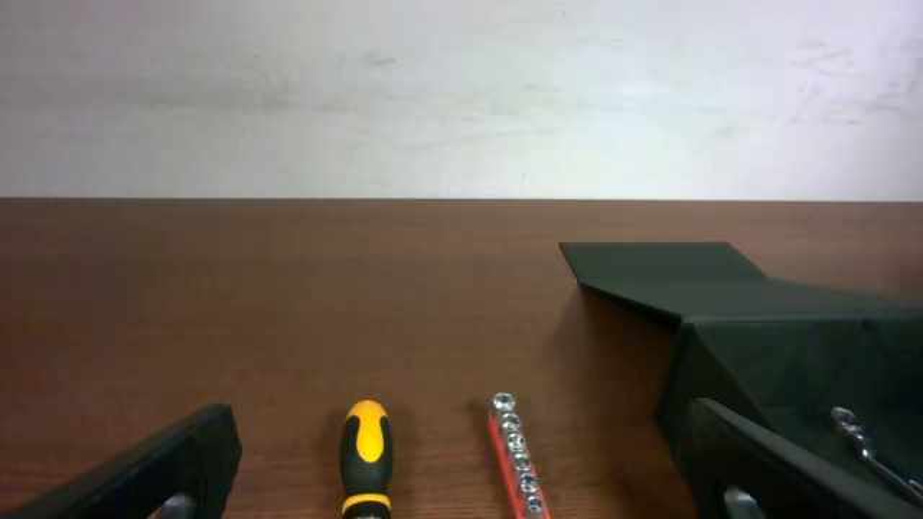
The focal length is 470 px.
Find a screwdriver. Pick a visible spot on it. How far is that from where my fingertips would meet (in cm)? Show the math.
Where the fingertips would meet: pixel (458, 426), depth ≈ 9.5 cm
Screwdriver: pixel (367, 447), depth ≈ 25.2 cm
Forward = object depth - fingertip depth = 25.2 - 9.5 = 15.7 cm
Right of the fingertips ≈ -5.1 cm
Down from the fingertips ≈ 6.7 cm
Straight-line distance = √(forward² + right² + down²) = √(15.7² + (-5.1)² + 6.7²) = 17.8 cm
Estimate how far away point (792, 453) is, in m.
0.069
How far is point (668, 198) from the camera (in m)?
0.654
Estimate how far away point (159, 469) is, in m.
0.071
